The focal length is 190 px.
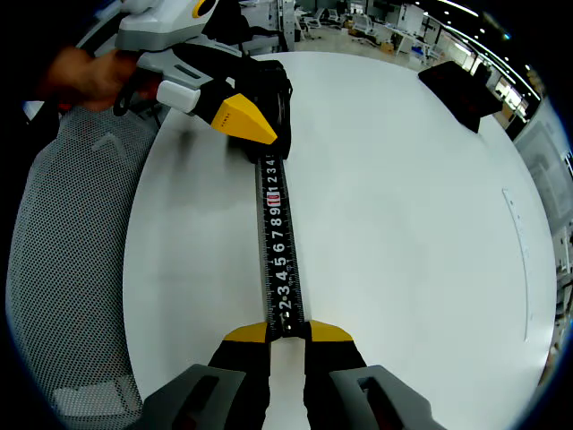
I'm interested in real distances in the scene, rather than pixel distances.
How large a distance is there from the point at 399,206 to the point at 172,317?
0.743 feet

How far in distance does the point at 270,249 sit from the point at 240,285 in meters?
0.040

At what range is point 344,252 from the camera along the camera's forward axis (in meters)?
0.143

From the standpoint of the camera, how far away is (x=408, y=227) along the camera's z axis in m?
0.148

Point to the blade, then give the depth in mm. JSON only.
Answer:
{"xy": [277, 233], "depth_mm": 128}

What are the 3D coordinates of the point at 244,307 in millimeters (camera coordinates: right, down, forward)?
(-33, 59, 130)

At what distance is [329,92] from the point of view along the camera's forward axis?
8.68 inches

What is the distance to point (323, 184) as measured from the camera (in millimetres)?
165

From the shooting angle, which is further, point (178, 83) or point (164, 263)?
point (164, 263)

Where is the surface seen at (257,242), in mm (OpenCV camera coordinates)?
(-25, 11, 148)

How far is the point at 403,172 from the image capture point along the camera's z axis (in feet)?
0.556

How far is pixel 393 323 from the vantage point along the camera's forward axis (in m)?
0.121

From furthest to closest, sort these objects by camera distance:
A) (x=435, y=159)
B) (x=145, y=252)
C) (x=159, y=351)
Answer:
(x=435, y=159) → (x=145, y=252) → (x=159, y=351)

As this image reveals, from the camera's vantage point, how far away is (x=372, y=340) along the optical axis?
0.385ft

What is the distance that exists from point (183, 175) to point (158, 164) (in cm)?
5.7

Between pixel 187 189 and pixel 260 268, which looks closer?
pixel 260 268

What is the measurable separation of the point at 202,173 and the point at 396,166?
0.204 m

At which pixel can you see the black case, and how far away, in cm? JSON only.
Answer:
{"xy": [269, 89], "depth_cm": 12.2}

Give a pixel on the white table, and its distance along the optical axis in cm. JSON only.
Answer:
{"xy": [403, 205], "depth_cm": 15.6}

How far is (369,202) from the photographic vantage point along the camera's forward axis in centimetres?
15.8
